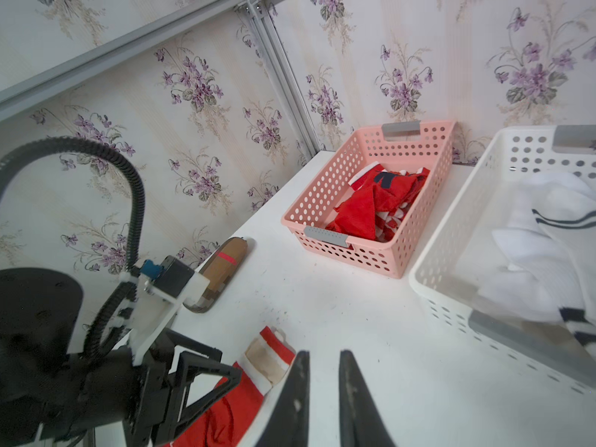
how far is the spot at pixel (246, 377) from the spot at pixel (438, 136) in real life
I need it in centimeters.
49.4 cm
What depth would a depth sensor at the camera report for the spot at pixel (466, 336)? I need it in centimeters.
25.8 cm
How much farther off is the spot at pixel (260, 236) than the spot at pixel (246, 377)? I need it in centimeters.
22.8 cm
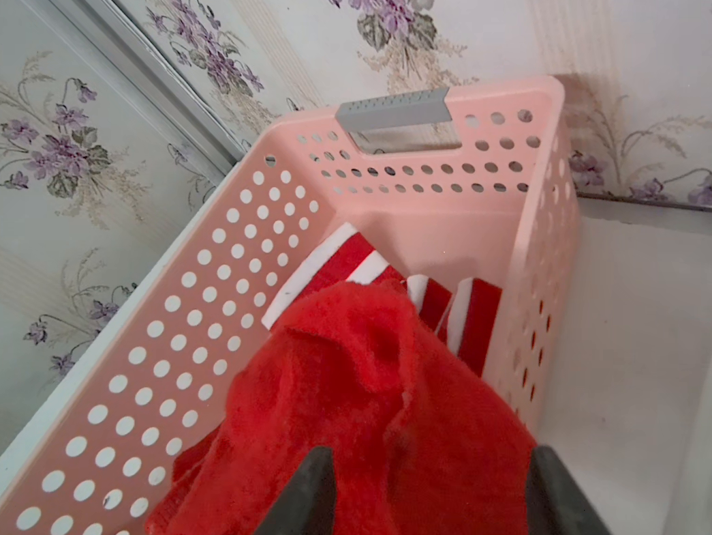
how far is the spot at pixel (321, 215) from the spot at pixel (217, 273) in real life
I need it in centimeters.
8.9 cm
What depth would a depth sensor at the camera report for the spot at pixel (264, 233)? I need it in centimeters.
32.4 cm
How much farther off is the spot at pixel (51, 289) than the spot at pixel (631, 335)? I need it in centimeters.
30.4 cm
